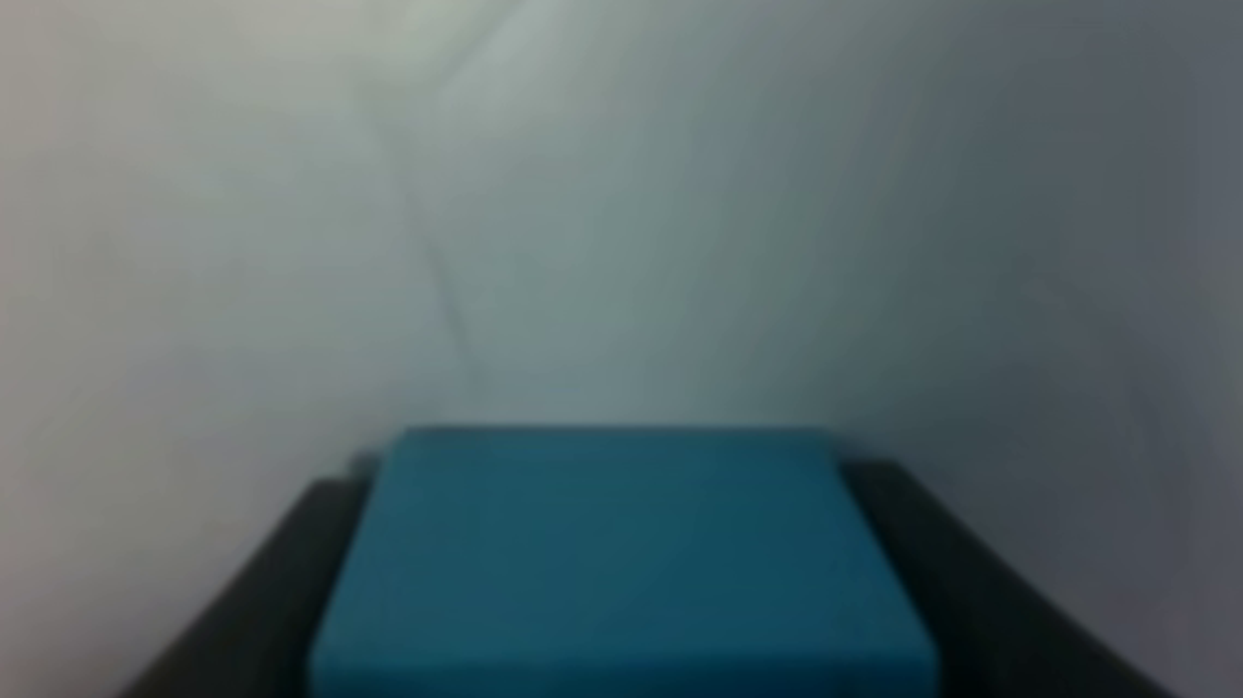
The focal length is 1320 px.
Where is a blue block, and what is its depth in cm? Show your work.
Position in the image: (541, 576)
Edge pixels: (341, 579), (895, 579)
Apparent size = 895 − 341 = 554 px
Physical size ≈ 4.3 cm
Distance = focal length × physical size ÷ apparent size = 1320 × 4.3 ÷ 554 = 10.2 cm
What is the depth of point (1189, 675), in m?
0.082
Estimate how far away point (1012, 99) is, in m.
0.114
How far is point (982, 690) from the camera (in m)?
0.103
